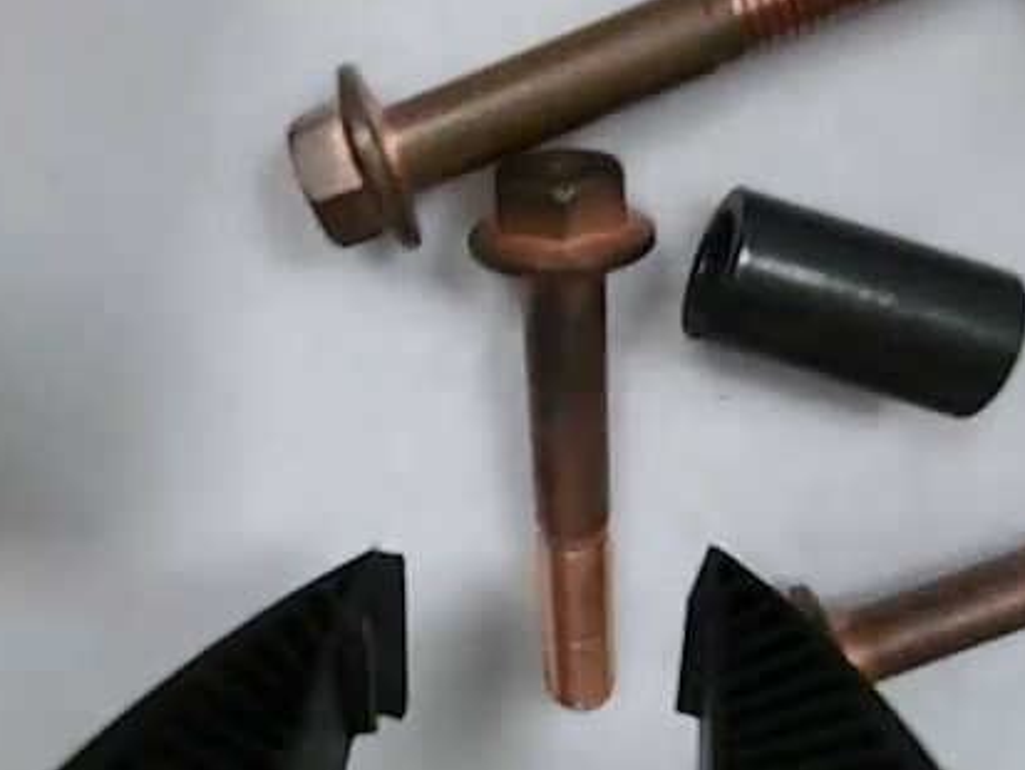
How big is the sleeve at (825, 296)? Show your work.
Real size ≈ 3.7 cm
Endpoints: (695, 256), (1019, 357)
Apparent size = √((1019 - 695)² + (357 - 256)²) = 339 px
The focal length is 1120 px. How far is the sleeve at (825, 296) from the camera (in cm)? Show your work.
Depth = focal length × real size / apparent size = 1120 × 3.7 / 339 = 12.2 cm
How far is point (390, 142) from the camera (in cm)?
12.3
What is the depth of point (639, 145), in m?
0.131
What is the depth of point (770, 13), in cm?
11.9
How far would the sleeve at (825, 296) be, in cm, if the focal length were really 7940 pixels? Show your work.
Depth = focal length × real size / apparent size = 7940 × 3.7 / 339 = 86.7 cm
